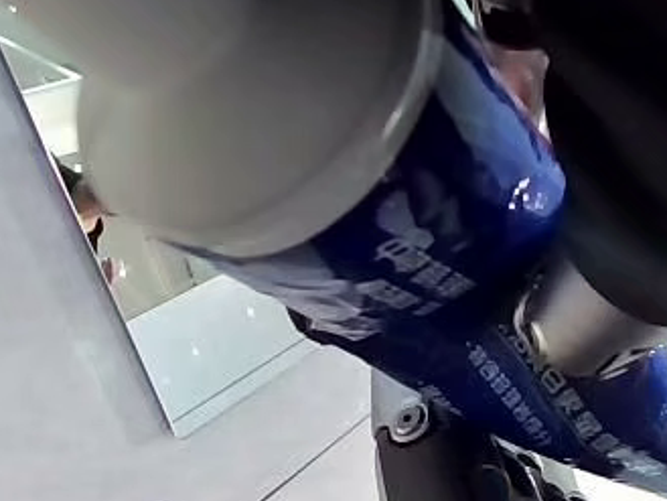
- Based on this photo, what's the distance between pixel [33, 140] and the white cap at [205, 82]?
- Measured in 3D, the distance from pixel [33, 140] to the white cap at [205, 82] is 528 mm.
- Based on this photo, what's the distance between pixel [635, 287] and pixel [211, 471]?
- Measured in 3D, the distance from pixel [635, 287] to pixel [211, 471] is 840 mm.
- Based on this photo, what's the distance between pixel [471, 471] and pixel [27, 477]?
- Measured in 3D, the distance from pixel [471, 471] to pixel [27, 477] is 663 mm.
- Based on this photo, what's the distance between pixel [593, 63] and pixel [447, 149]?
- Measured in 3D, the distance from pixel [593, 63] to pixel [447, 149] is 21 mm.
